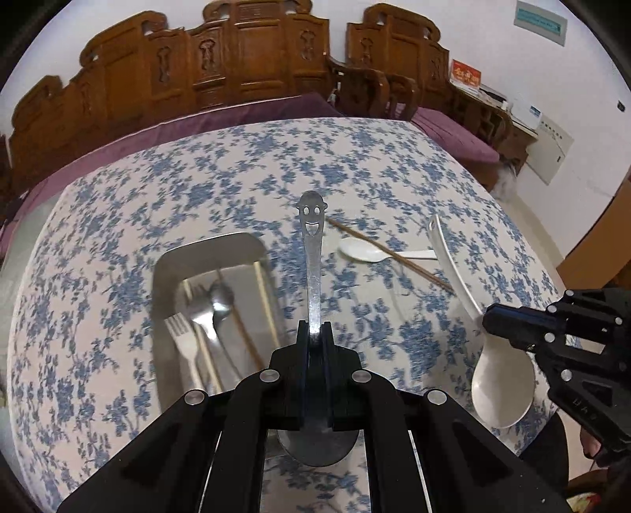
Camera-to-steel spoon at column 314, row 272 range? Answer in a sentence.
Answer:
The camera is separated from the steel spoon at column 314, row 272 by 14.0 centimeters.
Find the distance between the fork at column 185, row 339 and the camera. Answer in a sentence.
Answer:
The range from the camera to the fork at column 185, row 339 is 21.9 centimeters.
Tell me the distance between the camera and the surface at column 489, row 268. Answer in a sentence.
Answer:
The range from the camera to the surface at column 489, row 268 is 31.2 centimeters.
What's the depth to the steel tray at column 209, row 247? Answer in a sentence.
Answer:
In this image, the depth of the steel tray at column 209, row 247 is roughly 24.2 centimeters.
